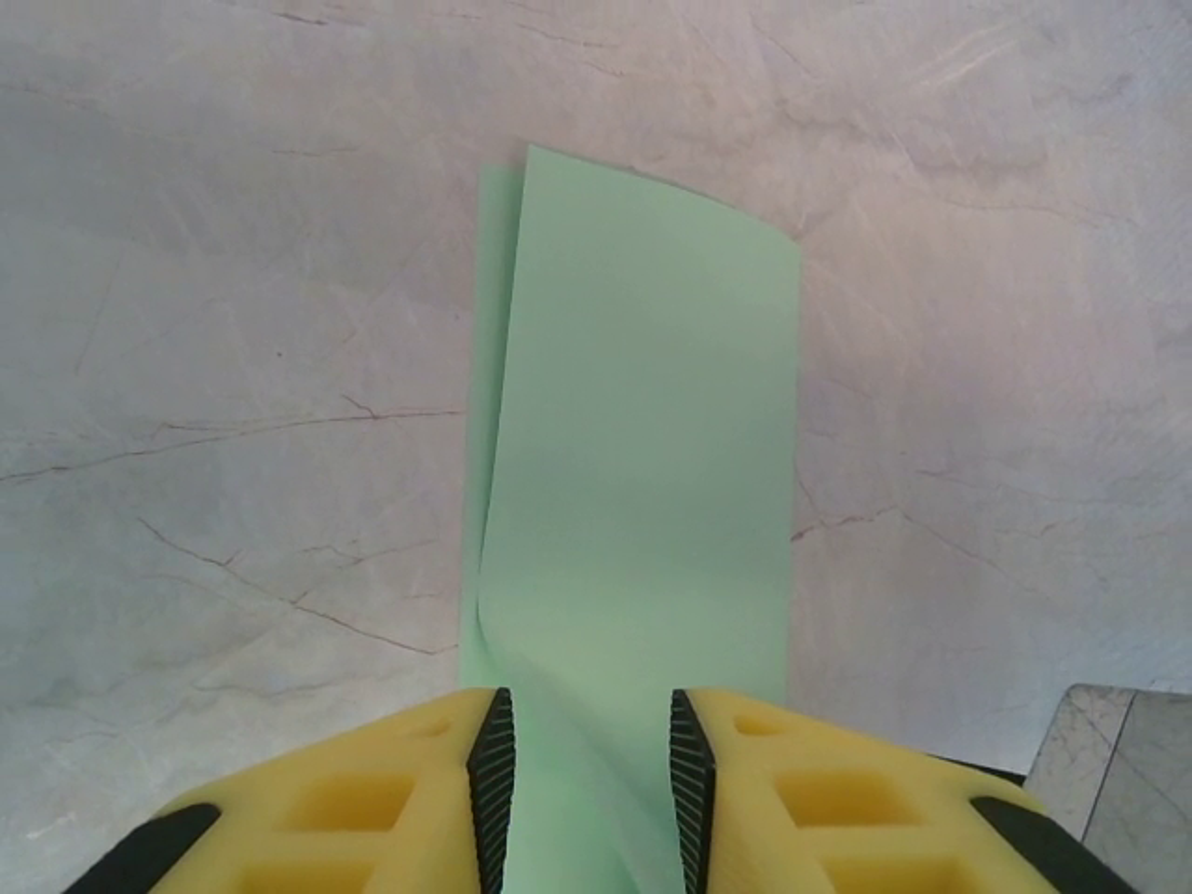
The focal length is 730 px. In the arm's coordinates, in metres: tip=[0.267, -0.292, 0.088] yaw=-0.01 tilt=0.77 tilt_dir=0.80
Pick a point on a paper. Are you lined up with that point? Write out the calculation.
Paper: at (643, 429)
Where the gripper would land if it went straight down: (401, 643)
Gap right in the picture ≈ 0.061 m
Gap up in the picture ≈ 0.047 m
Picture right, in the arm's axes = (cos(yaw), sin(yaw)) = (cos(-0.01), sin(-0.01)) = (1.000, -0.010)
Picture up, in the arm's axes = (-sin(yaw), cos(yaw)) = (0.010, 1.000)
Move = gap right · picture right + gap up · picture up = 0.061 · (1.000, -0.010) + 0.047 · (0.010, 1.000) = (0.061, 0.046) m
New position = tip + move = (0.267, -0.292) + (0.061, 0.046) = (0.328, -0.246) m
Length of the move = √(0.061² + 0.046²) = 0.076 m
Lined up (within 0.02 m)? 0.076 ≥ 0.02, so no
